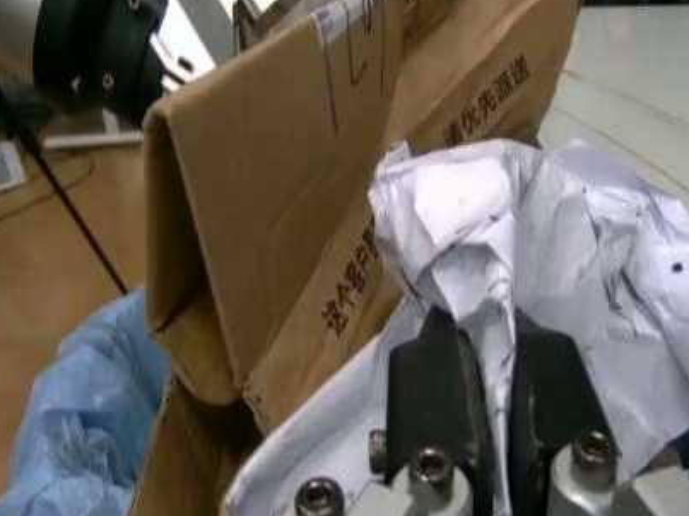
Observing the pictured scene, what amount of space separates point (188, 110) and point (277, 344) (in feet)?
0.18

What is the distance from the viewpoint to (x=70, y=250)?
7.023ft

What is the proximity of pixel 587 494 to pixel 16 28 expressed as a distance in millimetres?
253

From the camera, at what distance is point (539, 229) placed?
13.9 centimetres

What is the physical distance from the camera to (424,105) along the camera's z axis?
201 millimetres

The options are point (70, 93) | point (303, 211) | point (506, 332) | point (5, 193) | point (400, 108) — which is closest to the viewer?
point (506, 332)

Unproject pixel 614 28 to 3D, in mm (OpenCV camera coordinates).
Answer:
(350, -223, 693)

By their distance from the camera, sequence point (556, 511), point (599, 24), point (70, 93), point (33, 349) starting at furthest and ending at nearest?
1. point (33, 349)
2. point (599, 24)
3. point (70, 93)
4. point (556, 511)

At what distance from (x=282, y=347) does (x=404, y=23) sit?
10.7 centimetres

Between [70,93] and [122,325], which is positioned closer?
[122,325]

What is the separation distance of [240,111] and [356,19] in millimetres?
57

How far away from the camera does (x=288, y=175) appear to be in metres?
0.15

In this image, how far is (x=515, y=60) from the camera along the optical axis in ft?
0.70

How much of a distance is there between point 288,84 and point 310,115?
1.1 cm

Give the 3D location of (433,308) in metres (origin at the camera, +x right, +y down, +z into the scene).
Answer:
(0.021, 0.009, 0.129)

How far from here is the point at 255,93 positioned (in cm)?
13.4

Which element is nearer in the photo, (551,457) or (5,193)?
(551,457)

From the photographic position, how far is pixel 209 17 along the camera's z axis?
0.796 feet

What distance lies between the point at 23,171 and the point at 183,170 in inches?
111.50

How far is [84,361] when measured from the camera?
178 millimetres

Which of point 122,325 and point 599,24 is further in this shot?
point 599,24

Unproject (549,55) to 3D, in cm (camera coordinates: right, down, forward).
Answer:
(8.4, -6.2, 22.1)

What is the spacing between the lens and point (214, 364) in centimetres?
14.2
